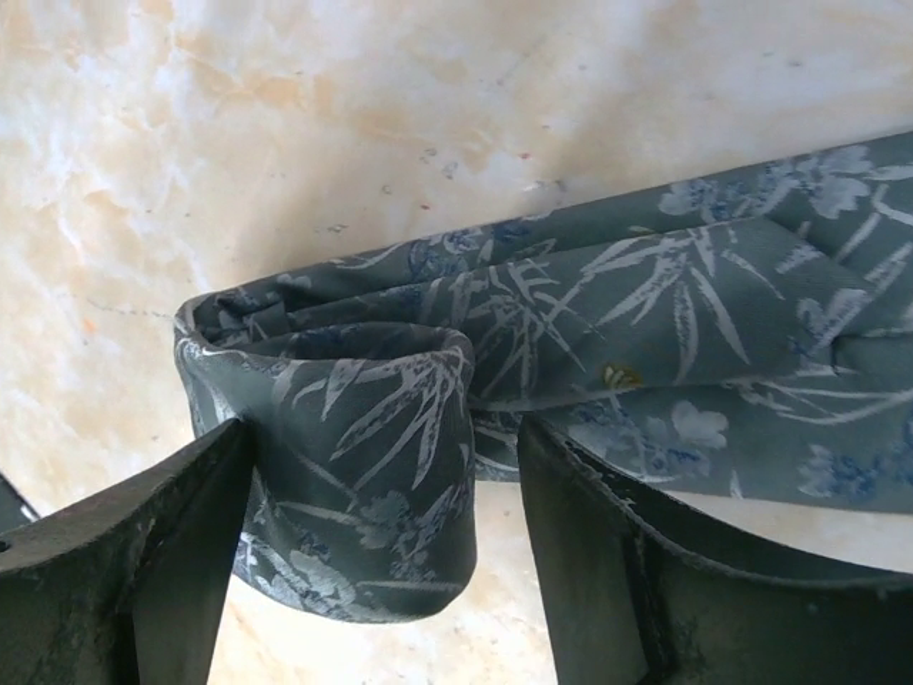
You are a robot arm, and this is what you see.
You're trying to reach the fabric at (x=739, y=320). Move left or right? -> To bring the tool in line with the fabric, nudge it right.
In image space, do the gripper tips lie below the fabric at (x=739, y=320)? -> Yes.
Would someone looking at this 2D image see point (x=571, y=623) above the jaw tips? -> No.
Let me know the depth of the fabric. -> Judging by eye, the fabric is 12.2 centimeters from the camera.
